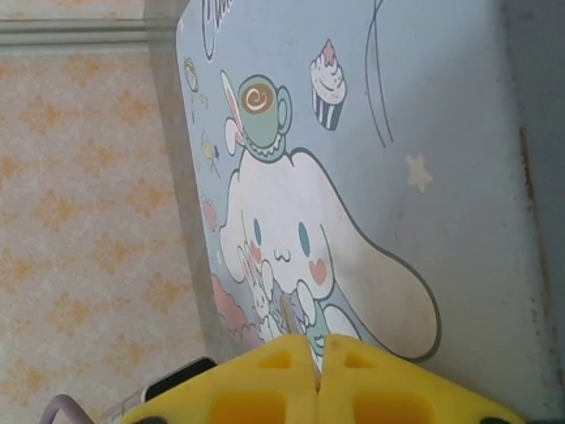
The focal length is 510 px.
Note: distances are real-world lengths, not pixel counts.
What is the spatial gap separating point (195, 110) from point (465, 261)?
0.444ft

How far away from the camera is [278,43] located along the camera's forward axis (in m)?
0.11

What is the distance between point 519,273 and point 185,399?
0.153ft

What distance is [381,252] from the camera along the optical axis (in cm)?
8.8

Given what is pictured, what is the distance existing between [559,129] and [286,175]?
0.07m

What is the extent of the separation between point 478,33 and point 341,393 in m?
0.05

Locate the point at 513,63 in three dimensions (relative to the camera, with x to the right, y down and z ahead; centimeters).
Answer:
(2.7, -1.8, 5.7)

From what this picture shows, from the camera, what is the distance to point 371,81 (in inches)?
3.17

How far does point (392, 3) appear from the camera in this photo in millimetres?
72

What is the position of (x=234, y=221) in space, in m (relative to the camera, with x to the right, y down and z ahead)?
(-0.015, 0.003, 0.164)

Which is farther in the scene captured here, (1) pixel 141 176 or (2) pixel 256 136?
(1) pixel 141 176

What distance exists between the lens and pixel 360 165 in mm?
88

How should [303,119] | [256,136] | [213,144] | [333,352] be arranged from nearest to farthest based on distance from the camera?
1. [333,352]
2. [303,119]
3. [256,136]
4. [213,144]

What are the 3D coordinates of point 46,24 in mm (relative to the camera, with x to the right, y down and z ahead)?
(-342, -273, 743)

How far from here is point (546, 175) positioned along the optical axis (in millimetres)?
59

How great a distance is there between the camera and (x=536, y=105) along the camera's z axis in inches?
2.30

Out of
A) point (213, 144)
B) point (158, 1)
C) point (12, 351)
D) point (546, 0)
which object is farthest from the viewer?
point (12, 351)

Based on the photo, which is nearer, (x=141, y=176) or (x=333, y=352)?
(x=333, y=352)

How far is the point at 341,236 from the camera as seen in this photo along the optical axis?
10.0 cm

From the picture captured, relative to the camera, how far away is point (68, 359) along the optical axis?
71.1 centimetres

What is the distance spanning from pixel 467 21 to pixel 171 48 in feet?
1.91

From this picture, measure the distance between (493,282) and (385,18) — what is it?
4.1cm

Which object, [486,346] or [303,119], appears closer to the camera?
[486,346]
